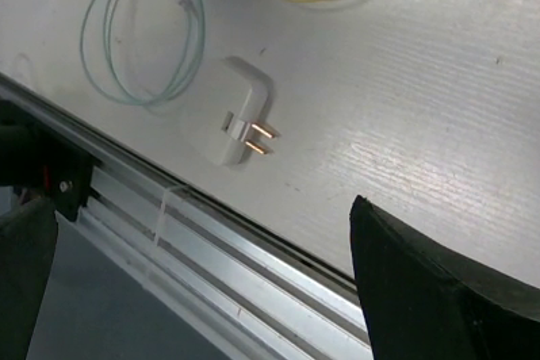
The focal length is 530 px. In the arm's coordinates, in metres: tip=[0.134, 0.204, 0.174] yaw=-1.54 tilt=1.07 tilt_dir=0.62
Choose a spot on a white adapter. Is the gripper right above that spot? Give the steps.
White adapter: at (228, 95)
Spot straight below the gripper: (451, 169)
Offset right in the image ≈ -0.141 m
Offset up in the image ≈ 0.041 m
Image right, in the arm's axes = (cos(yaw), sin(yaw)) = (cos(-1.54), sin(-1.54)) = (0.031, -1.000)
Image up, in the arm's axes = (-sin(yaw), cos(yaw)) = (1.000, 0.031)
Move = offset right · image right + offset up · image up = -0.141 · (0.031, -1.000) + 0.041 · (1.000, 0.031) = (0.037, 0.142) m
Goal = tip + move = (0.134, 0.204) + (0.037, 0.142) = (0.171, 0.346) m
Length of the move = √(0.037² + 0.142²) = 0.147 m
Lined up (within 0.02 m)? 0.147 ≥ 0.02, so no
